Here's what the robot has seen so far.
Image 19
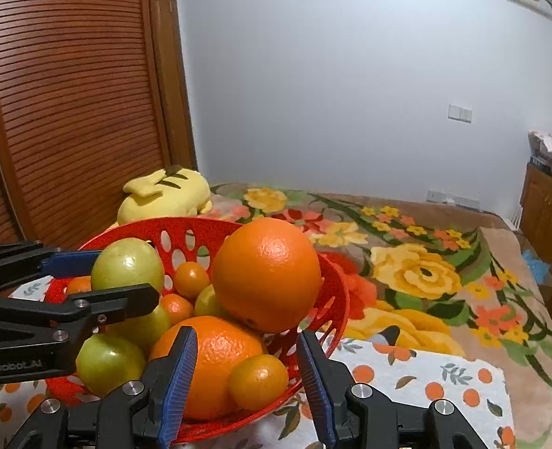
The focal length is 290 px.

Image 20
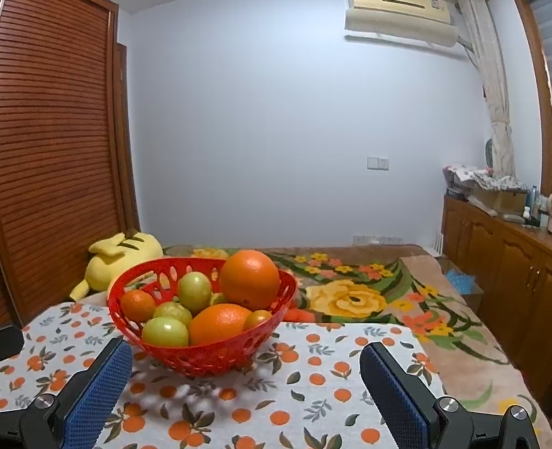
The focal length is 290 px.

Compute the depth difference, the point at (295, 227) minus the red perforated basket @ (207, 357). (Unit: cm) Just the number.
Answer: 198
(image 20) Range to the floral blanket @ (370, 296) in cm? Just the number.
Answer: 104
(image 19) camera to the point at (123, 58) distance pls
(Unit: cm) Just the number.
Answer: 85
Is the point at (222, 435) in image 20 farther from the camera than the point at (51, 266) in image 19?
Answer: yes
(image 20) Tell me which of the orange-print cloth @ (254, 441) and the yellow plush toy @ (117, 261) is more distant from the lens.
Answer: yellow plush toy
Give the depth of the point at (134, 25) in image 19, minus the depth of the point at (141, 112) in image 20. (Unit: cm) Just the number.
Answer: -123
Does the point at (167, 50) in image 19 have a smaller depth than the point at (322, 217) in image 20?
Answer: yes
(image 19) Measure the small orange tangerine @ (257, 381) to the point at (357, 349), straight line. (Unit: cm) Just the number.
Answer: 15
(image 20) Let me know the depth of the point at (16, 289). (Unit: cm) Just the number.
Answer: 60
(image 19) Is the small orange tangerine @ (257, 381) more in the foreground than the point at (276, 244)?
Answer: yes
